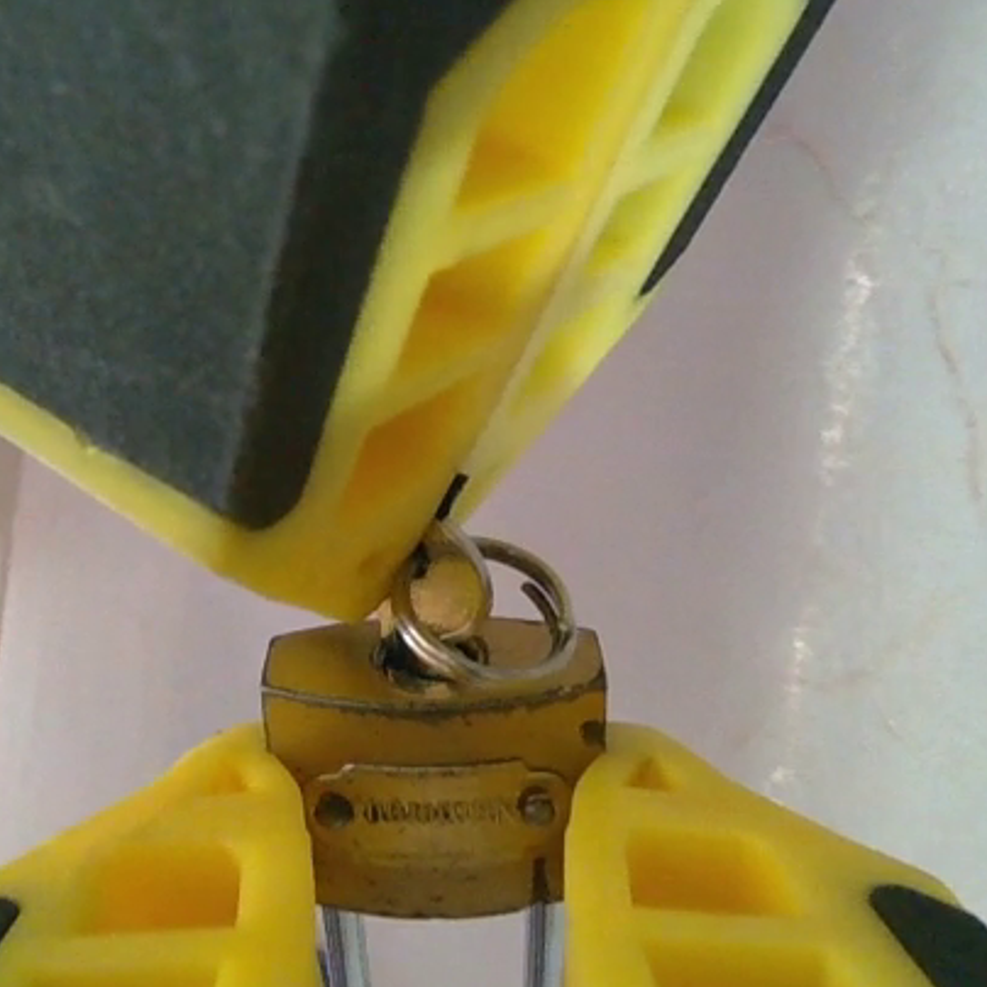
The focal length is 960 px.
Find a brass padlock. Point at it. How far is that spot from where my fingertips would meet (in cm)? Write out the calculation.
Where the fingertips would meet: at (444, 791), depth ≈ 9.4 cm
Brass padlock: at (436, 783), depth ≈ 7.9 cm
Ahead = object depth − fingertip depth = 7.9 − 9.4 = -1.5 cm
Right of the fingertips ≈ -0.1 cm
Down from the fingertips ≈ -0.6 cm
Distance = √(ahead² + right² + down²) = √((-1.5)² + (-0.1)² + (-0.6)²) = 1.6 cm
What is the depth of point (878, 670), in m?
0.17
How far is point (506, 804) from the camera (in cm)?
7.7
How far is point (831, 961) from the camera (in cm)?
5.6
